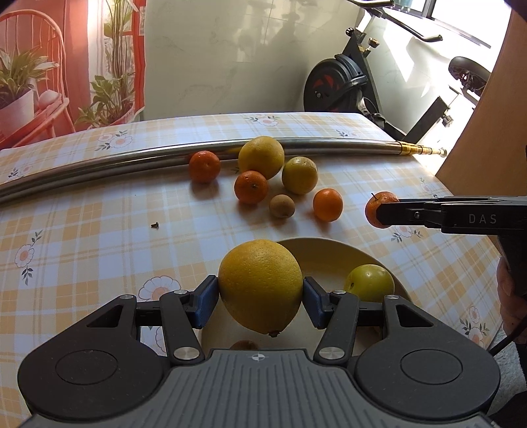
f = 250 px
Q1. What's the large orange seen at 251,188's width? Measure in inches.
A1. About 1.5 in.

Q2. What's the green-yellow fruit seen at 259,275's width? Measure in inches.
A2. About 1.9 in.

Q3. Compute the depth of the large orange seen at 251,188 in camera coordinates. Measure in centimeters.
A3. About 26.5 cm.

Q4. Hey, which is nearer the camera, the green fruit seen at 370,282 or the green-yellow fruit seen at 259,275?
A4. The green-yellow fruit.

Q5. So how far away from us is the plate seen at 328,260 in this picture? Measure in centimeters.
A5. About 23.2 cm.

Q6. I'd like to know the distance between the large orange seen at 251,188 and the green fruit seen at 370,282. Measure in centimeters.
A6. About 15.5 cm.

